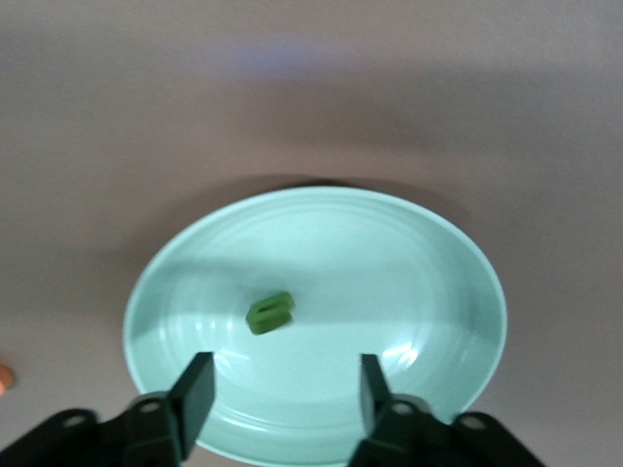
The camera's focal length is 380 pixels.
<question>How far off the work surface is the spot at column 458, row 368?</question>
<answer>1.6 cm.</answer>
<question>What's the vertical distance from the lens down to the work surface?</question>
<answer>16.9 cm.</answer>
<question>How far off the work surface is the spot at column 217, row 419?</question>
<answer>1.5 cm.</answer>
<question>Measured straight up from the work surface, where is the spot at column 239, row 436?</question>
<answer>1.8 cm.</answer>
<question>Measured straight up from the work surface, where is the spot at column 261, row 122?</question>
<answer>0.0 cm.</answer>
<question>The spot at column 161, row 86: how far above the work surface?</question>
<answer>0.0 cm.</answer>
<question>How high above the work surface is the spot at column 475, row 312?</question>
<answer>1.7 cm.</answer>
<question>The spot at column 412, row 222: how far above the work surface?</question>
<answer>1.7 cm.</answer>
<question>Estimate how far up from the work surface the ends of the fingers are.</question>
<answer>5.4 cm.</answer>
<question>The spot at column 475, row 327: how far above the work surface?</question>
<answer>1.7 cm.</answer>
